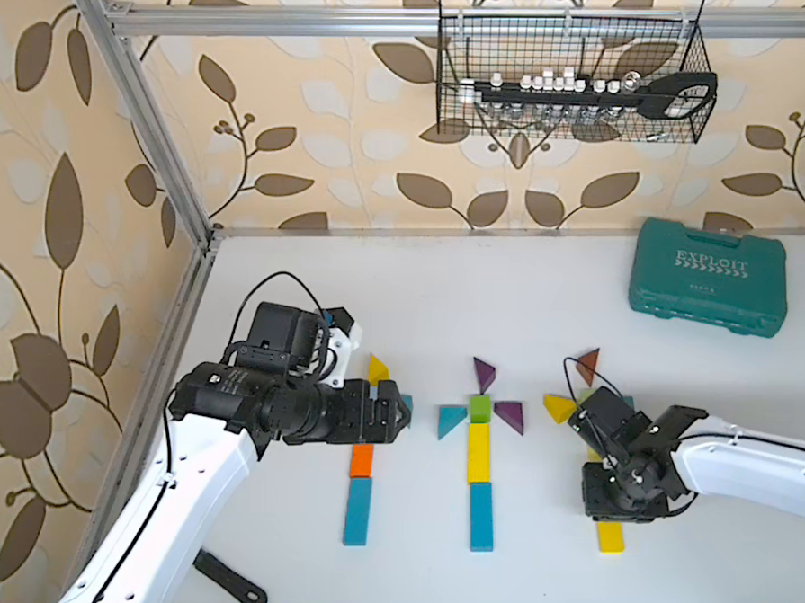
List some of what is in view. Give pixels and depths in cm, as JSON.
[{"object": "orange long block", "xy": [362, 458], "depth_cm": 94.9}, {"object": "green plastic tool case", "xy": [677, 272], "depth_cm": 110.9}, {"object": "socket rail with sockets", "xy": [674, 94], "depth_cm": 83.7}]
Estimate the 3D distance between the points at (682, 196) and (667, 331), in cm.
26.9
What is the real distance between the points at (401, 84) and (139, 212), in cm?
47.7
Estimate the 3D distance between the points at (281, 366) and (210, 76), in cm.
63.7
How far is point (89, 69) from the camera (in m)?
0.94
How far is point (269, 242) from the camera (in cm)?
123.6
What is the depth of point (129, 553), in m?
0.44
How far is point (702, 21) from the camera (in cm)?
90.8
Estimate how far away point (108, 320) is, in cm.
98.3
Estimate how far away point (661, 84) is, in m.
0.82
